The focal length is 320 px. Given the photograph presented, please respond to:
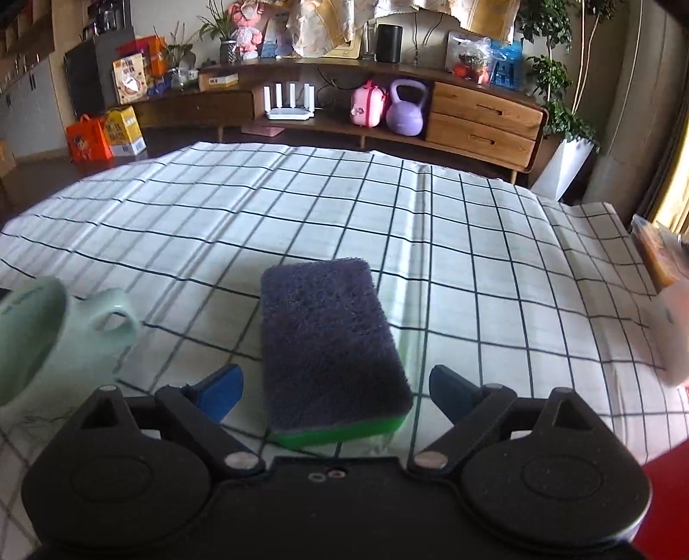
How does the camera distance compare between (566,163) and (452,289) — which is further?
(566,163)

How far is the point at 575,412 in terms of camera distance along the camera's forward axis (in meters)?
0.067

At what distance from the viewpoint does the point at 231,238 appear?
0.260 m

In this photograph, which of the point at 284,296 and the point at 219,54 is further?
the point at 219,54

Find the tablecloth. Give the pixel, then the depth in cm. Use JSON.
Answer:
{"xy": [473, 266], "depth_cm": 24.7}

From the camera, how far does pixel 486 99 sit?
1.046 metres

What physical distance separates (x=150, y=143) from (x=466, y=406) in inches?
87.37

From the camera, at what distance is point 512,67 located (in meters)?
1.097

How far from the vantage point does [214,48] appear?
4.493 feet

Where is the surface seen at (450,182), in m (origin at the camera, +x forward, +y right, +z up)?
(0.348, 0.132, 0.132)

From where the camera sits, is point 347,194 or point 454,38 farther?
point 454,38

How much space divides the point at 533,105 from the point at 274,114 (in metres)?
1.223

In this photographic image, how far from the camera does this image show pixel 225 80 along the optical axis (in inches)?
51.19

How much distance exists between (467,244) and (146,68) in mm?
2242

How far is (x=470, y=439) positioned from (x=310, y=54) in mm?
1721

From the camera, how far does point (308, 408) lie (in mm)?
136

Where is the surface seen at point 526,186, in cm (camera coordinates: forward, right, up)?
(128.2, 89.6, 51.0)

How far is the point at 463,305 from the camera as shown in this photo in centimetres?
21.8
